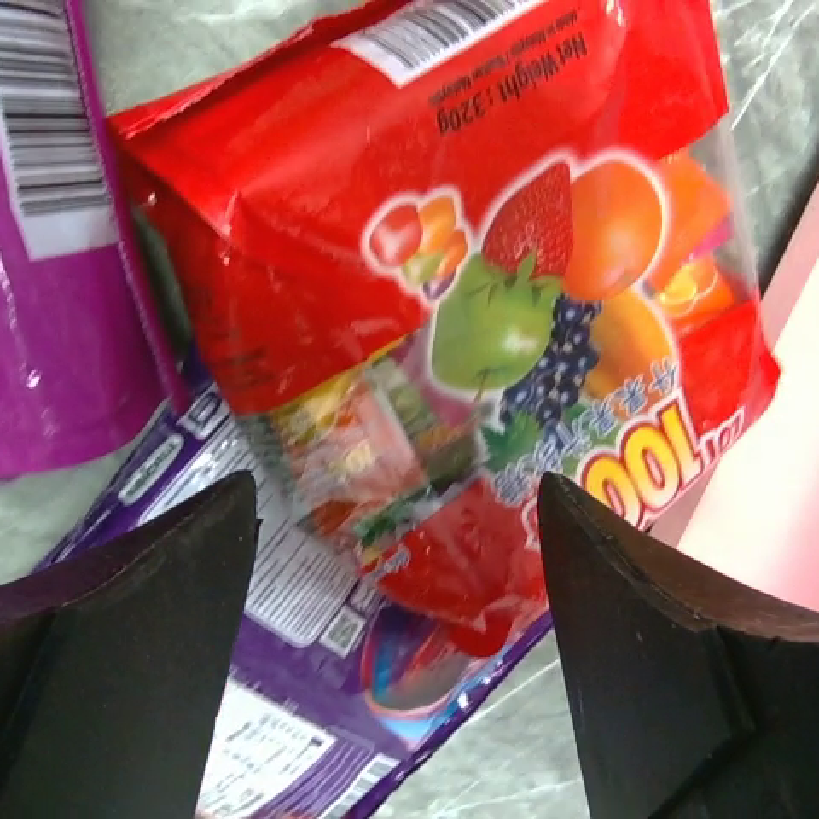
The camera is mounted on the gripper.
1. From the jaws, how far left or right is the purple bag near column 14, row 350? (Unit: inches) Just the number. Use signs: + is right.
-3
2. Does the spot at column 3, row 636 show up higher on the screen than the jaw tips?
no
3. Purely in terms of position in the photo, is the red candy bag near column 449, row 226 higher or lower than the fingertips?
higher
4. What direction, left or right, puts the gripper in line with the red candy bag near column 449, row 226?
right
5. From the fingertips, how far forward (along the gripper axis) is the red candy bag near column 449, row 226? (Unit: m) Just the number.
0.04
